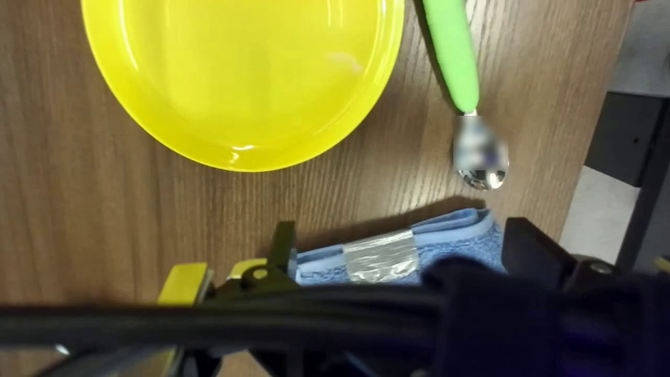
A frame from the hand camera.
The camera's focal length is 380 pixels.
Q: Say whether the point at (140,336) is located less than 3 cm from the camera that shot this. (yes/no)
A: no
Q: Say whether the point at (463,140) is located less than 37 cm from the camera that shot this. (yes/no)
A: yes
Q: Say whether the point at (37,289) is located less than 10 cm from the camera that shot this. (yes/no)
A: no
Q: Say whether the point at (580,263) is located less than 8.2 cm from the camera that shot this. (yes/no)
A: no
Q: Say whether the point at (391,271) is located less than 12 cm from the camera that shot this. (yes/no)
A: no
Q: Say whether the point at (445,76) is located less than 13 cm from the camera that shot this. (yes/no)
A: no
